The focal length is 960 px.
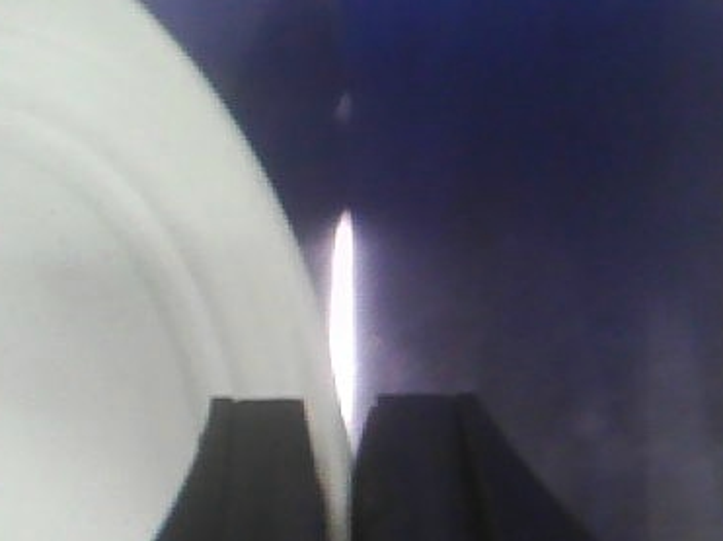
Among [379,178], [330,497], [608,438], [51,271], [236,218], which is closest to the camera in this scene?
[330,497]

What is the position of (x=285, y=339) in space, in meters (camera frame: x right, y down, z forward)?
(-0.010, 0.009, 0.133)

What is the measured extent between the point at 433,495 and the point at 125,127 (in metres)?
0.077

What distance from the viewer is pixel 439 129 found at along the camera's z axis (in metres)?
0.326

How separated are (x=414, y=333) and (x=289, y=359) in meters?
0.161

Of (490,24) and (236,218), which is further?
(490,24)

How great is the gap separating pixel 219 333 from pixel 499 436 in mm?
54

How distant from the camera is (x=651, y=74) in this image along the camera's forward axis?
31.9 centimetres

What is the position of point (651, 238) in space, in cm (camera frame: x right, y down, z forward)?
(8.7, -1.0, 29.1)

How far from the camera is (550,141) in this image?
315mm

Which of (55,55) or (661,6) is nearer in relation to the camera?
(55,55)

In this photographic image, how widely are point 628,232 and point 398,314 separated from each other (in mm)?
73

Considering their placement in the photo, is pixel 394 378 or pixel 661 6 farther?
pixel 661 6

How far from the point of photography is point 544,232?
29.9 centimetres

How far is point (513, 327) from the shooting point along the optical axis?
286 mm

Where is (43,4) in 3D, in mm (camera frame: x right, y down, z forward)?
(-48, -40, 143)

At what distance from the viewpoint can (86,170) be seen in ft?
0.491

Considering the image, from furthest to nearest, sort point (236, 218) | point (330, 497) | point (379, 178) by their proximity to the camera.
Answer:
point (379, 178), point (236, 218), point (330, 497)

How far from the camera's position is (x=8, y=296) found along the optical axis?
15.8 cm

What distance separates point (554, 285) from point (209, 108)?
178mm

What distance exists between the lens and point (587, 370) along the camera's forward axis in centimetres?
27.6

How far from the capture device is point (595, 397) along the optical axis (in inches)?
10.71

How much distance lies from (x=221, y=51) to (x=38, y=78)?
8.82 inches
